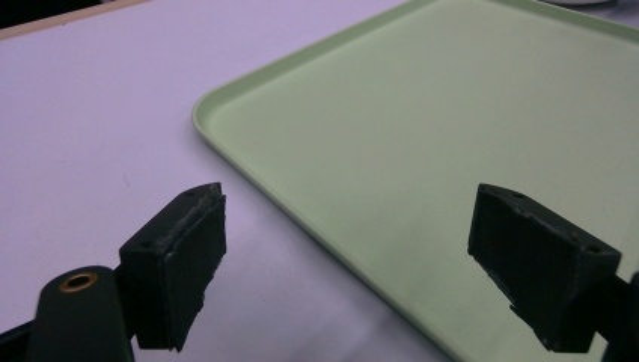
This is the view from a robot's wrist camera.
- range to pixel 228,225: 18 cm
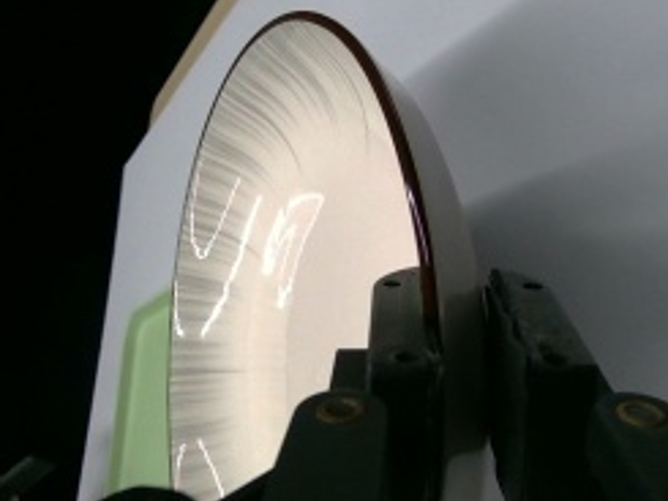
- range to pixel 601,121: 15 cm
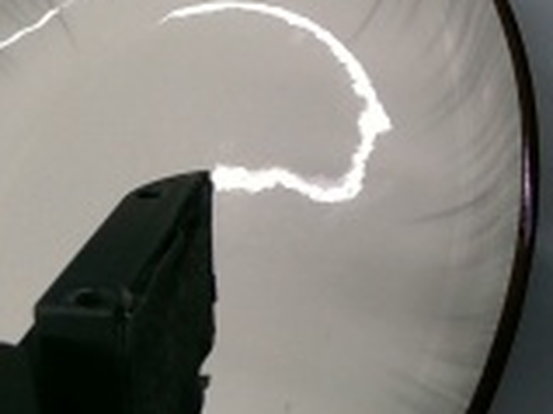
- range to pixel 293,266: 15 cm
